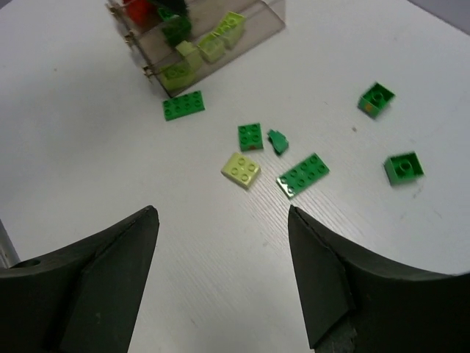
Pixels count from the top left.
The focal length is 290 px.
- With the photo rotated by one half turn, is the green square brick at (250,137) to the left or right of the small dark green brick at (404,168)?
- right
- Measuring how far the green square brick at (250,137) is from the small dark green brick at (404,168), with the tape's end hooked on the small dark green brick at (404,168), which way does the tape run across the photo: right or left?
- left
